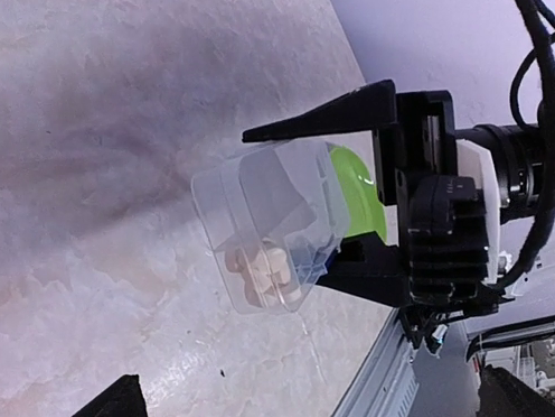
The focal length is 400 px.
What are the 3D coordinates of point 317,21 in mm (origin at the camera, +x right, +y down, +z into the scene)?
(59, -293, 574)

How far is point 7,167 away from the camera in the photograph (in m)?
0.18

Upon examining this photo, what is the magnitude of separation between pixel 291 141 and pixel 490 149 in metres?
0.10

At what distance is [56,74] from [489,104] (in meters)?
0.69

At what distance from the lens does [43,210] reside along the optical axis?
19.5cm

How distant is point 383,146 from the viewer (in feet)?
0.70

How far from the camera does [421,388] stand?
0.52 m

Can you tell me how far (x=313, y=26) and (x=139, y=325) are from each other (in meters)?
0.50

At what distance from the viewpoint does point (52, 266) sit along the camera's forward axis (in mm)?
192

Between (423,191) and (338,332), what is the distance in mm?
307

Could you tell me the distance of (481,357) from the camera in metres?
0.82

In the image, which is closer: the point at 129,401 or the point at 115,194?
the point at 129,401

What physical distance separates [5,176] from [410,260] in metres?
0.20

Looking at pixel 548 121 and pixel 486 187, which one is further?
pixel 486 187

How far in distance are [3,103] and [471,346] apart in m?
0.91

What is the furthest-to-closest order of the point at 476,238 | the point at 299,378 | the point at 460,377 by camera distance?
the point at 460,377 → the point at 299,378 → the point at 476,238

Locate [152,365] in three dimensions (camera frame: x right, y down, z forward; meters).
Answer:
(-0.078, 0.097, 0.224)

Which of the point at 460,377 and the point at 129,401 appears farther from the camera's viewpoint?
the point at 460,377

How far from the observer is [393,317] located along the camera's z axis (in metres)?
0.50

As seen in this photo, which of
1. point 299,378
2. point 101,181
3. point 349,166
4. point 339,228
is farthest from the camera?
point 349,166

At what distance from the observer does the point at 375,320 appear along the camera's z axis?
1.523ft

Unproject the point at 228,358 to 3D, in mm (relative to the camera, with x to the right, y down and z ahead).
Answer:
(-36, 108, 273)

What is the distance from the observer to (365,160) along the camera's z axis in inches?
22.33
